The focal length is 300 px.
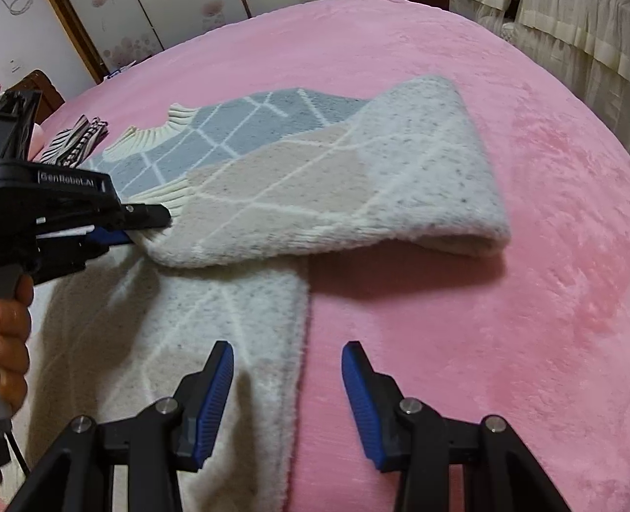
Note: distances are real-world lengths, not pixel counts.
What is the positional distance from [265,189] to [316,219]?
0.175 feet

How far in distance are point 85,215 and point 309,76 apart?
1.042 feet

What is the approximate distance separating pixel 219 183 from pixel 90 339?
0.154 meters

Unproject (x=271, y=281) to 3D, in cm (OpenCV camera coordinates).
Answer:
(-2.4, 1.4, 16.2)

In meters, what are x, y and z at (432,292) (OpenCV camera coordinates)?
(0.063, 0.018, 0.149)

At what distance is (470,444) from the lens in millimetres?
64

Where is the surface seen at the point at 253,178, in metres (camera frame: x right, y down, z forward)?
(-0.042, -0.054, 0.201)

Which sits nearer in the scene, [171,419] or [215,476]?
[171,419]

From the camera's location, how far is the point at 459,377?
121 mm

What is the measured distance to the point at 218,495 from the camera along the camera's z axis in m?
0.099

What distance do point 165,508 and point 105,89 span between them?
5.379 feet

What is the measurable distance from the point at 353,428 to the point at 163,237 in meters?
0.173

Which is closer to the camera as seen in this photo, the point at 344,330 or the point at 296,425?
the point at 296,425

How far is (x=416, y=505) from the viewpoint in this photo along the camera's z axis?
0.043 m

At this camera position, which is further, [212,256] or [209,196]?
[209,196]

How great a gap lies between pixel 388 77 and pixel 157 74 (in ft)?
2.640

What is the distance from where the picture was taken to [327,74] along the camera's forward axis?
330mm

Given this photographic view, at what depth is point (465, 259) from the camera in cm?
15.3

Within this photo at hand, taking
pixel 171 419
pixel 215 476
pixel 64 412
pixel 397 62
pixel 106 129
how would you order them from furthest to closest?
1. pixel 106 129
2. pixel 397 62
3. pixel 64 412
4. pixel 215 476
5. pixel 171 419

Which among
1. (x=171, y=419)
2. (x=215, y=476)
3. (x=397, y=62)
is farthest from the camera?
(x=397, y=62)

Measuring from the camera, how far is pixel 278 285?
0.524 feet

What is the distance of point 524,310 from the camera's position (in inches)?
5.02

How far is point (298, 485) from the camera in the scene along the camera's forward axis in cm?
10.7
